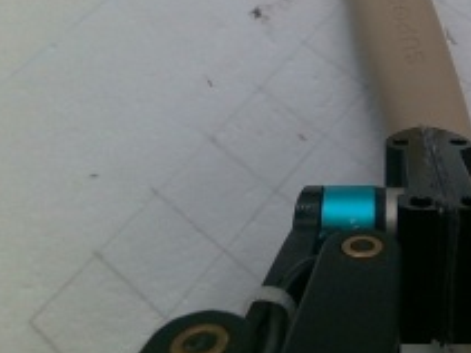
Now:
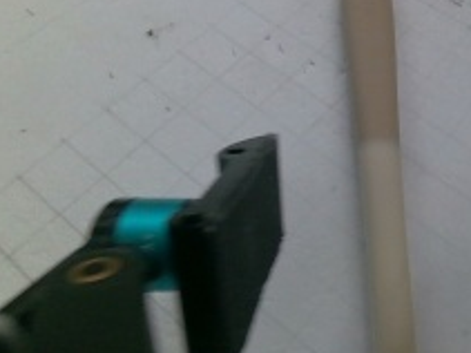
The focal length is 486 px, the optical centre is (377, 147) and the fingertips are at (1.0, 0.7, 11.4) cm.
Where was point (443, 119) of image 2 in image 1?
out of view
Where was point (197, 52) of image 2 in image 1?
[330, 43]
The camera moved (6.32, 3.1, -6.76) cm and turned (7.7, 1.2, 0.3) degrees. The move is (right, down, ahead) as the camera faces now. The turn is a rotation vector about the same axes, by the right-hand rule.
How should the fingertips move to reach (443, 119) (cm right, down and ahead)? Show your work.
Match in image 1: out of view, so can't triangulate
Depth ≈ 20.8 cm
Right of the camera = (x - centre x) * depth / focal length = (443 - 377) * 20.8 / 486 = 2.8 cm
Down from the camera = (y - centre y) * depth / focal length = (119 - 147) * 20.8 / 486 = -1.2 cm
Offset = (right, down, depth) - fingertips = (2.8, -1.2, 20.8) - (1.0, 0.7, 11.4) = (1.8, -1.9, 9.4) cm
Is that point where the fingertips would close? no
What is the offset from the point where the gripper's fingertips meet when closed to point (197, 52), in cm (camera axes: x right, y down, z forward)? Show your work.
Match in image 1: (330, 43)
Lens distortion: small
Without the rotation = (330, 43) rotated by (-7.7, -1.2, -0.3) degrees = (320, 110)
Disparity in x = 320 - 197 = 123 px
Pixels from centre = 320 - 377 = -57 px
Depth = (focal length * move right - pixels from centre * move ahead) / disparity = (486 * 6.32 - (-57) * (-6.76)) / 123 = (3071.52 - 385.32) / 123 = 2686.2 / 123 = 21.8 cm
Right of the camera = (x - centre x) * depth / focal length = (197 - 377) * 21.8 / 486 = -8.1 cm
Down from the camera = (y - centre y) * depth / focal length = (52 - 147) * 21.8 / 486 = -4.3 cm
Offset = (right, down, depth) - fingertips = (-8.1, -4.3, 21.8) - (1.0, 0.7, 11.4) = (-9.1, -5.0, 10.4) cm
Is that point where the fingertips would close? no
